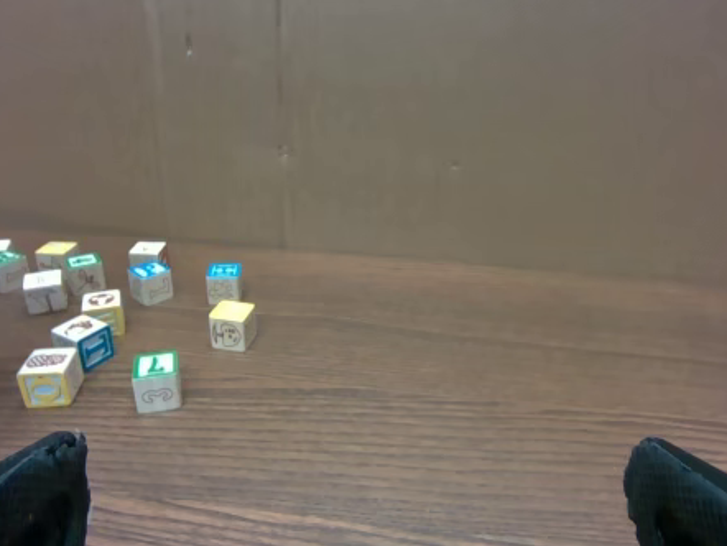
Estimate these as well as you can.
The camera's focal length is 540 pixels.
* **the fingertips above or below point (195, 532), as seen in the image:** above
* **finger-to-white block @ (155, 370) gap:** 31.5cm
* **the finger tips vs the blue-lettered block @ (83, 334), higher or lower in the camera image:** lower
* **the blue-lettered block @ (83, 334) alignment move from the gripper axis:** 22.4cm left and 14.5cm down
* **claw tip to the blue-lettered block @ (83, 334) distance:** 38.3cm
